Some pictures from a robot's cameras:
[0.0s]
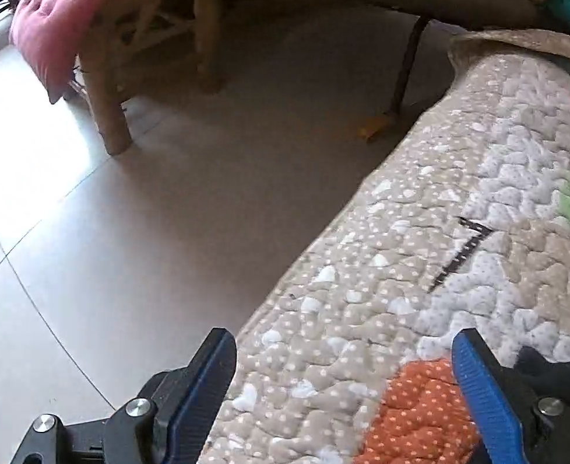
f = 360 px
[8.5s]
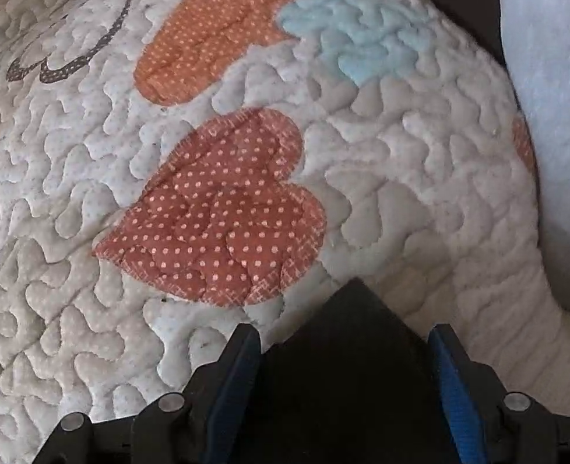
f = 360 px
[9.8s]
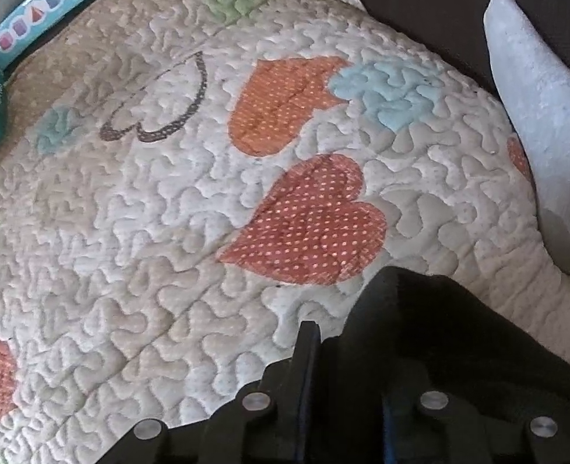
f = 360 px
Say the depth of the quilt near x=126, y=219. 0.254 m
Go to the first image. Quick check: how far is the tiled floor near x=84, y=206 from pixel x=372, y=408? 0.626 m
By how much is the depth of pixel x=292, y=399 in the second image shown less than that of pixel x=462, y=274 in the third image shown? 0.076 m
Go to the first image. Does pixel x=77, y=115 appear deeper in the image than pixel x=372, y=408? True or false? true
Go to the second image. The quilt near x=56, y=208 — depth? 0.156 m
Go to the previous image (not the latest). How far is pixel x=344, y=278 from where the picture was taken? 0.133 m
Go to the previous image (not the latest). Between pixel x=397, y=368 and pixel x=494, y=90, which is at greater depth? pixel x=494, y=90
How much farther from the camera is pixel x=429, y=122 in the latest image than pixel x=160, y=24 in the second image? 0.048 m
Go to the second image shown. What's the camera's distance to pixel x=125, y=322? 0.138 m
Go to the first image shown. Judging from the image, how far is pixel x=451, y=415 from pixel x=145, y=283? 0.488 m
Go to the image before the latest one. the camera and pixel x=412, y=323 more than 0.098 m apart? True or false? true
